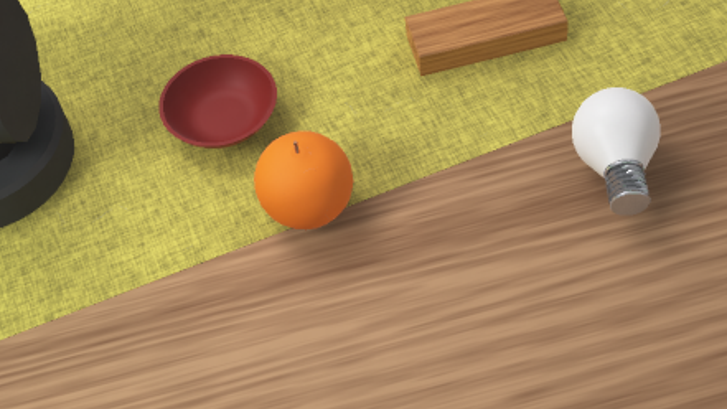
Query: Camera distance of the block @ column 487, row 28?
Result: Approx. 876 millimetres.
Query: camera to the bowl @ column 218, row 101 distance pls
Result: Approx. 885 millimetres.
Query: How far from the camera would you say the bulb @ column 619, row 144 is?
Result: Approx. 776 millimetres.
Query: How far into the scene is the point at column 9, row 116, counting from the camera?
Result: Approx. 778 millimetres.
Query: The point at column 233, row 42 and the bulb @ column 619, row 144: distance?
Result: Approx. 308 millimetres.
